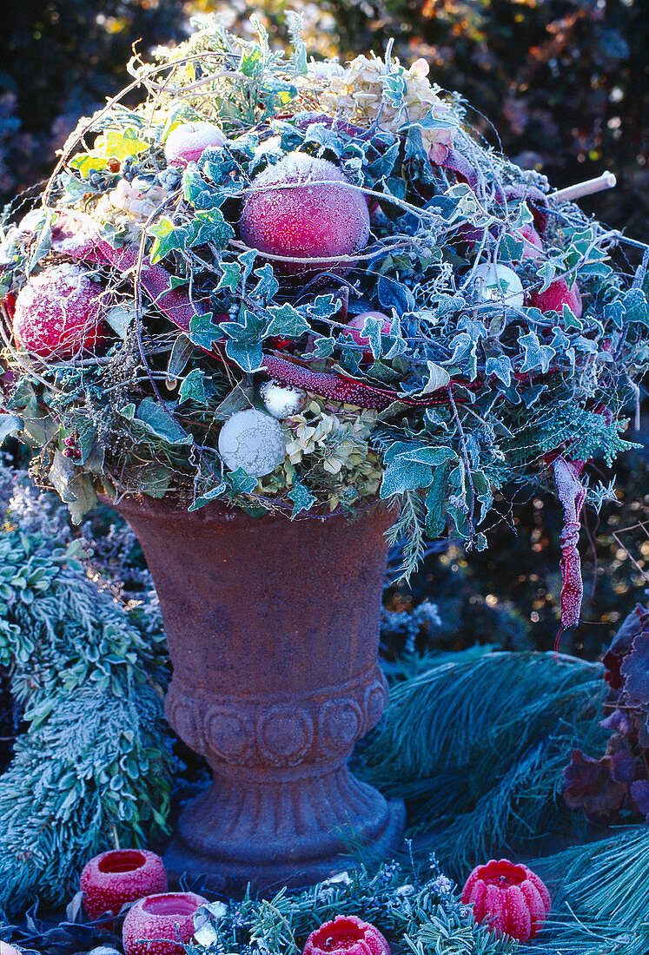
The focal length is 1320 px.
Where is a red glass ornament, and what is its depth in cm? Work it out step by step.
Position in the image: (507, 899)
Edge pixels: (471, 874), (542, 922)
Apparent size = √((542 − 471)² + (922 − 874)²) = 86 px
Real size ≈ 5.9 cm
Distance from the camera = focal length × real size ÷ apparent size = 1320 × 5.9 ÷ 86 = 90.6 cm
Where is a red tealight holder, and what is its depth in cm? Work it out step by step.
Position in the image: (121, 879)
Edge pixels: (83, 895), (162, 862)
Apparent size = √((162 − 83)² + (895 − 862)²) = 86 px
Real size ≈ 6.3 cm
Distance from the camera = focal length × real size ÷ apparent size = 1320 × 6.3 ÷ 86 = 96.7 cm
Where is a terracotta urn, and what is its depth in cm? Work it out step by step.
Position in the image: (270, 687)
Edge pixels: (256, 517), (290, 885)
Apparent size = √((290 − 256)² + (885 − 517)²) = 370 px
Real size ≈ 29.5 cm
Distance from the camera = focal length × real size ÷ apparent size = 1320 × 29.5 ÷ 370 = 105.2 cm
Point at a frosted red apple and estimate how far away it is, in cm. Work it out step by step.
Position in the image: (305, 216)
Edge pixels: (251, 188), (365, 245)
Apparent size = √((365 − 251)² + (245 − 188)²) = 127 px
Real size ≈ 8.6 cm
Distance from the camera = focal length × real size ÷ apparent size = 1320 × 8.6 ÷ 127 = 89.4 cm
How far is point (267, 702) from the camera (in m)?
1.06
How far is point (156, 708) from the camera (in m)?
1.16
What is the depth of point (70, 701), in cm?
111.9
